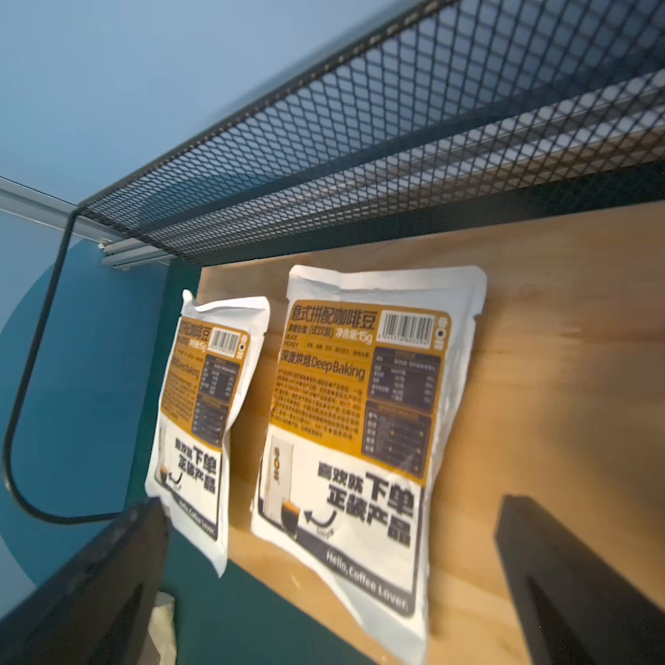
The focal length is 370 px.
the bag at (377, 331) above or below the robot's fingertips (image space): Above.
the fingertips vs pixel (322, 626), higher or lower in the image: Higher.
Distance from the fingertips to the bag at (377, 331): 7.2 cm.
